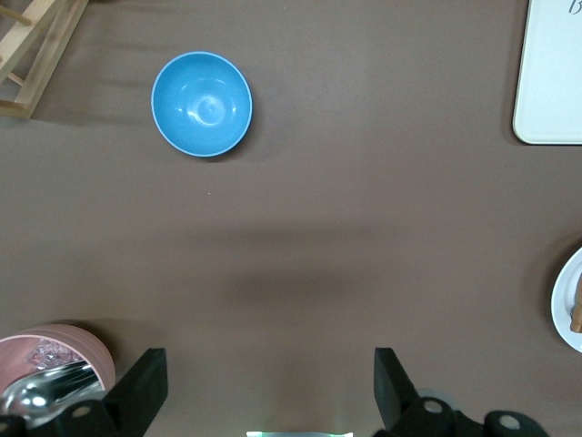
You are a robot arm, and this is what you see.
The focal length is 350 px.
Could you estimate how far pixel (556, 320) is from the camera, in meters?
Roughly 0.557 meters from the viewpoint.
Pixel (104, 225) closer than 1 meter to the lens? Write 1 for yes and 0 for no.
1
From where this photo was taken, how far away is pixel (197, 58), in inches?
Maybe 18.0 inches.
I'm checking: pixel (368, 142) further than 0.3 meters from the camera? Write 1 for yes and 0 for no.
1
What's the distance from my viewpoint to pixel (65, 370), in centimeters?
The depth is 55.2 centimeters.
